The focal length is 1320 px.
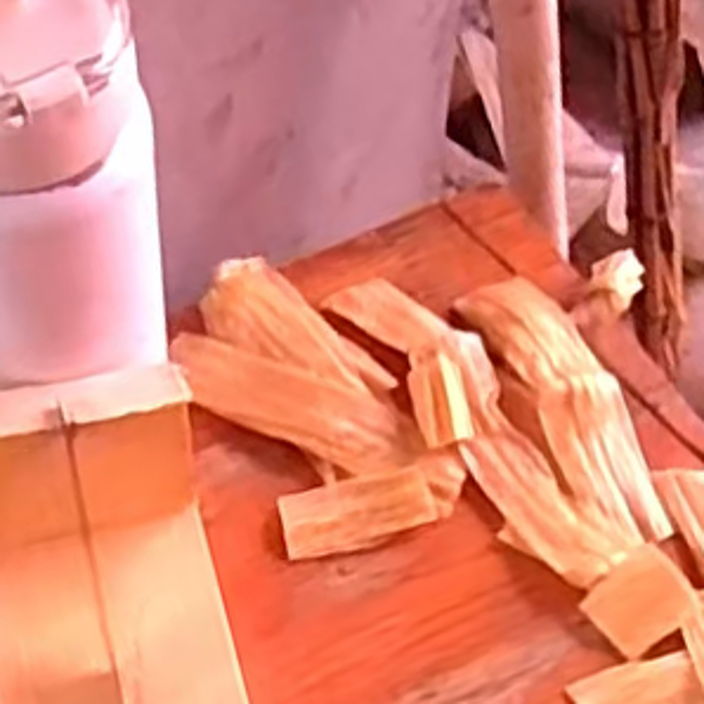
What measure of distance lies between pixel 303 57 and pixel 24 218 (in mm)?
223

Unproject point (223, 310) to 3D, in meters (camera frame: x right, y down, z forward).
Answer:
(-0.048, -0.016, 0.492)

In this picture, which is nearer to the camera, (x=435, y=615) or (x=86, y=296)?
(x=86, y=296)

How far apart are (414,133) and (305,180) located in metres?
0.10

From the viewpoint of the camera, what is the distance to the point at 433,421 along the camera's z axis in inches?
18.45

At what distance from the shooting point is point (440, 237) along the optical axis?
53.6 cm

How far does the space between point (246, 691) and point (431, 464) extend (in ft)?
0.33

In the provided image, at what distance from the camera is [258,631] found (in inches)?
17.11

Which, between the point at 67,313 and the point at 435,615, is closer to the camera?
the point at 67,313

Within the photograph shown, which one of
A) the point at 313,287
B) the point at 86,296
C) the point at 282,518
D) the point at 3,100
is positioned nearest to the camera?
the point at 3,100

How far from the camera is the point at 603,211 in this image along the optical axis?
1.06 metres

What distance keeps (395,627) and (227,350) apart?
0.12 meters

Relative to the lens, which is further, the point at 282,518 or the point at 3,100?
the point at 282,518

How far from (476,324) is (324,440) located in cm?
7.9

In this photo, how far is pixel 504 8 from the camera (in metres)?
0.52

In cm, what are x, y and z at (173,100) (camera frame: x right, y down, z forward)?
(-6.3, -8.9, 45.8)

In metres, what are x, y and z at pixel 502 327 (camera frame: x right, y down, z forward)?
(0.056, -0.009, 0.496)

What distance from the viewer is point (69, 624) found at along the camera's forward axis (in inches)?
16.36

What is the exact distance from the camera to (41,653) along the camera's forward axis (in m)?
0.41

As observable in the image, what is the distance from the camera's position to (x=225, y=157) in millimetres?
512

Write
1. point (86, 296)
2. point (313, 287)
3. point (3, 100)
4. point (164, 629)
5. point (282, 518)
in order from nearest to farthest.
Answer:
1. point (3, 100)
2. point (86, 296)
3. point (164, 629)
4. point (282, 518)
5. point (313, 287)

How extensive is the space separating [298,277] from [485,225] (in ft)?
0.26

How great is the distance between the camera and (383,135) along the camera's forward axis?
2.091 feet
